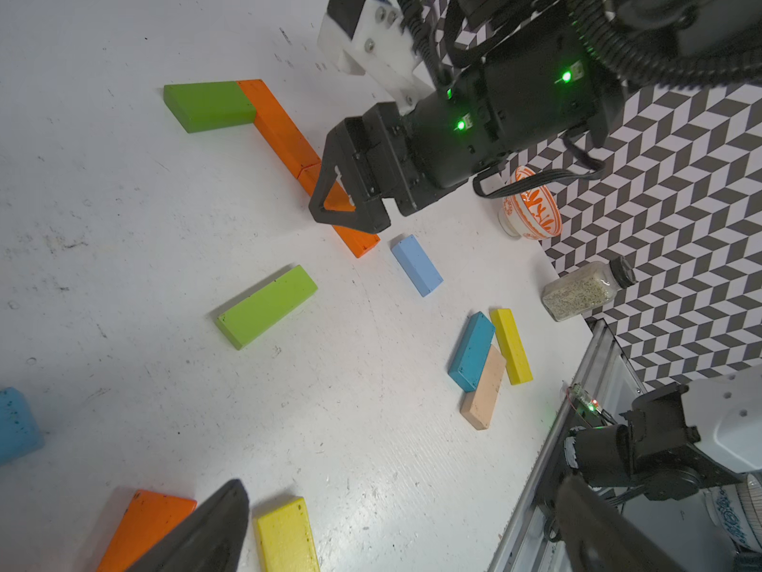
**Is the target, the green block @ column 277, row 299, left or right of where the fingers are?**
Left.

**What's the left-right, up-down, front-back correction to get the jaws on the orange strip @ column 157, row 513?**
Left: 4.7 in, down: 2.9 in, forward: 1.5 in.

**Relative to my fingertips, how far to the side is the long blue block @ column 465, row 372?**
Right: 3.0 in.

**How close are the fingertips to the pale blue block @ column 407, row 251, distance-wise?**
10.6 in.

**What's the depth to the green block @ column 277, row 299?**
9.5 in.

**Give the along-axis distance from the fingertip plane to the long blue block @ column 465, row 372.**
8.0 in.

